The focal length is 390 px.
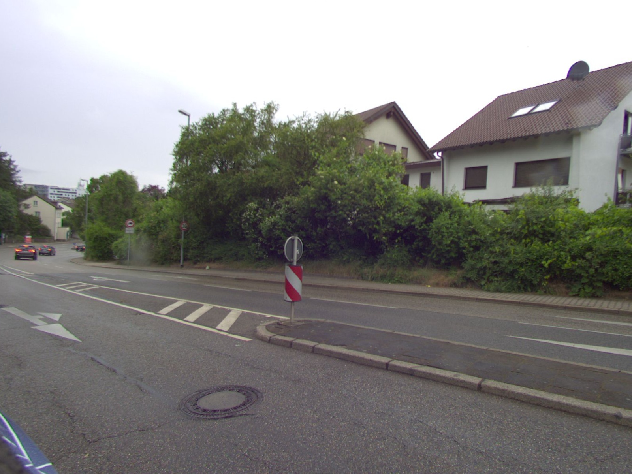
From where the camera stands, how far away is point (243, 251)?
2322 cm

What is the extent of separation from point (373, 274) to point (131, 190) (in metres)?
41.4

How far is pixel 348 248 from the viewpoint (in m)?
18.3

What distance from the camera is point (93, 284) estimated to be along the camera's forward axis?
16131 millimetres

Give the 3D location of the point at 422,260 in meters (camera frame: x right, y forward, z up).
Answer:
(4.40, 16.14, -0.95)

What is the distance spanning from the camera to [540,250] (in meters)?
12.3

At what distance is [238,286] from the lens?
52.8 ft

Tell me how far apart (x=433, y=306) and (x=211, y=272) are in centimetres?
1656

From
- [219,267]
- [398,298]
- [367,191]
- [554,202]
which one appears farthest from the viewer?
[219,267]

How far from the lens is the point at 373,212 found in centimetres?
1644

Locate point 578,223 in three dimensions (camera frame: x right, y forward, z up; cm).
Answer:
(846, 1256, 42)

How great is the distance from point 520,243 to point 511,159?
10.6 meters

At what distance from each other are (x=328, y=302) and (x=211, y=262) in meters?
16.2

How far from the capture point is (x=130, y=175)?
5057cm

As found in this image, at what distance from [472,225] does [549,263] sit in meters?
3.39

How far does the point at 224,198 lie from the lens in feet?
73.3

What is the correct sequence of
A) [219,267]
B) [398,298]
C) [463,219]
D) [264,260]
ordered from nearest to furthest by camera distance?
1. [398,298]
2. [463,219]
3. [264,260]
4. [219,267]

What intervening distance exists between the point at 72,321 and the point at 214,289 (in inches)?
274

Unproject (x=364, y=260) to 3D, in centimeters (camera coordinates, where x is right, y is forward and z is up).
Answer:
(221, 1783, -104)

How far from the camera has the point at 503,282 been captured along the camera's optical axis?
12.9 m

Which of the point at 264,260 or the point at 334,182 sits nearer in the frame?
the point at 334,182

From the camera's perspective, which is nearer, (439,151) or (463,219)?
(463,219)

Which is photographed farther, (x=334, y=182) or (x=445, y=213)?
(x=334, y=182)
